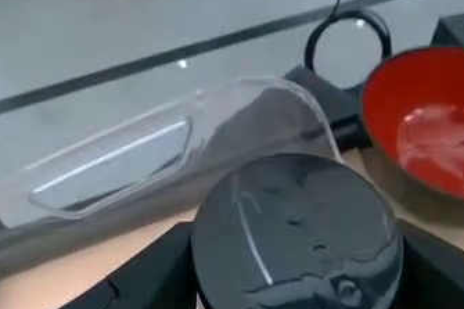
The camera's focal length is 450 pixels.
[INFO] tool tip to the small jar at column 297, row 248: 2.6 centimetres
